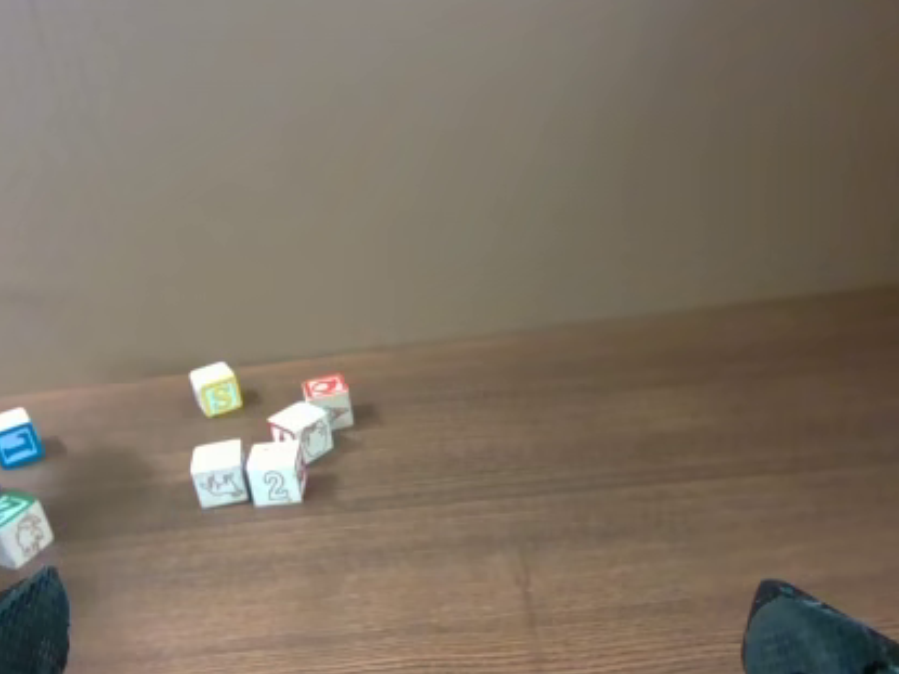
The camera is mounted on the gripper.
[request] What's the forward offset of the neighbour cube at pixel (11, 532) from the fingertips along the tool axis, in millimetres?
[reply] Around 254 mm to go.
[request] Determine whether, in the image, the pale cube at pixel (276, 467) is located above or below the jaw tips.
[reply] The pale cube at pixel (276, 467) appears above the jaw tips in the image.
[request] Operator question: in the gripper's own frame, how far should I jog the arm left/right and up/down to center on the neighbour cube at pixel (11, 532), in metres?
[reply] Move 0.232 m left and 0.191 m down.
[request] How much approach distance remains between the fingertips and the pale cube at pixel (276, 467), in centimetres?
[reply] About 29.3 cm, forward only.
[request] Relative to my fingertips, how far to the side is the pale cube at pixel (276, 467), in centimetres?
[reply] Around 8.2 cm left.
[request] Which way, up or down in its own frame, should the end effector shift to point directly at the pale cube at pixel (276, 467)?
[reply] It's down.
